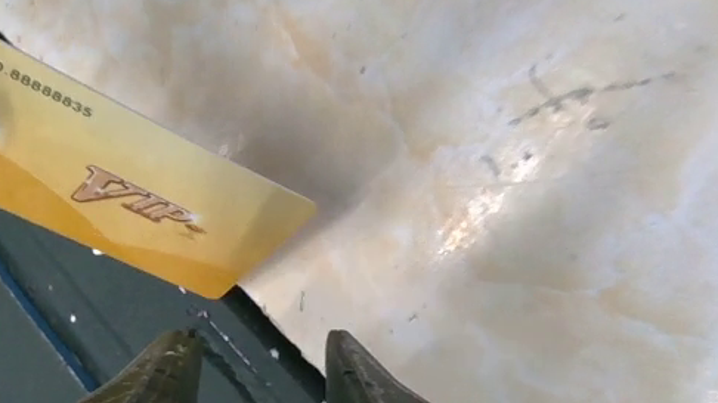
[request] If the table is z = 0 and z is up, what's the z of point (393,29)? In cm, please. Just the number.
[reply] 0.0
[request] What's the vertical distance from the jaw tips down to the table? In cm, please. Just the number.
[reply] 3.1
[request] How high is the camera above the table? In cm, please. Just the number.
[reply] 15.8
